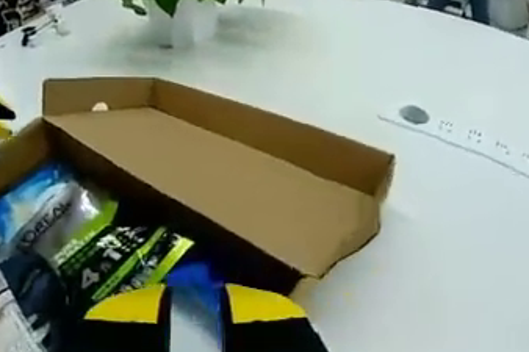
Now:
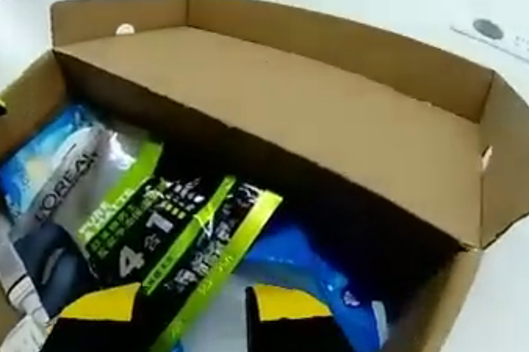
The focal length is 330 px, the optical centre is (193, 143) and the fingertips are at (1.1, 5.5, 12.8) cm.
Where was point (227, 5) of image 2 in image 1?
[184, 94]
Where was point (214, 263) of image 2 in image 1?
[145, 280]
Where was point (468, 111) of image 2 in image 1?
[366, 187]
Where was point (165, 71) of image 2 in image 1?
[127, 149]
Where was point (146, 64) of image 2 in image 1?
[113, 141]
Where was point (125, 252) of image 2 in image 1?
[87, 272]
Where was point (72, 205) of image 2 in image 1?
[49, 240]
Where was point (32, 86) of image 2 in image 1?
[20, 145]
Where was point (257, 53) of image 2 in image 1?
[202, 138]
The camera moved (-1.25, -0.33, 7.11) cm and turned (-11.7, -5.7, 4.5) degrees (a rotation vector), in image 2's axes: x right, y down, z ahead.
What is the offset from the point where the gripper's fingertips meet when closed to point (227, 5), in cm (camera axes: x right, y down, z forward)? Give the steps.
Match in image 1: (184, 94)
Lens distortion: too large to triangulate
Depth by eye: about 29.4 cm
Right of the camera: about 3.3 cm
Down from the camera: about -13.1 cm
From the fingertips = (right, down, depth) - fingertips = (3.3, -13.1, 29.4) - (1.1, 5.5, 12.8) = (2.2, -18.6, 16.6) cm
Between the fingers? no
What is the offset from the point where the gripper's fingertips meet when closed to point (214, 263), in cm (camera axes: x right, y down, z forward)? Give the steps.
Match in image 1: (145, 280)
Lens distortion: too large to triangulate
Depth by eye: about 12.2 cm
Right of the camera: about 0.8 cm
Down from the camera: about 4.7 cm
From the fingertips = (right, down, depth) - fingertips = (0.8, 4.7, 12.2) - (1.1, 5.5, 12.8) = (-0.3, -0.8, -0.6) cm
Between the fingers? yes
